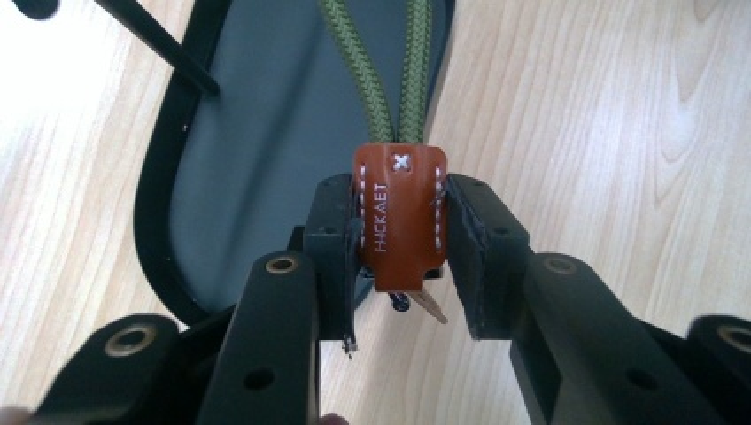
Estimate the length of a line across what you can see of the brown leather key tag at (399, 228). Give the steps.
Real span ~ 3.8 cm
Endpoints: (399, 144), (399, 291)
Span in the image = 291 - 144 = 147 px
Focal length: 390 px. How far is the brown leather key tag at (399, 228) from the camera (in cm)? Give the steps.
Depth = focal length * real span / span in the image = 390 * 3.8 / 147 = 10.1 cm
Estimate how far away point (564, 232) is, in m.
0.253
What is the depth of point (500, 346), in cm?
25.0
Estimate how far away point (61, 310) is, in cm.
25.0
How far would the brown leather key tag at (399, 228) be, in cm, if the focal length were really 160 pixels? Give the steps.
Depth = focal length * real span / span in the image = 160 * 3.8 / 147 = 4.1 cm
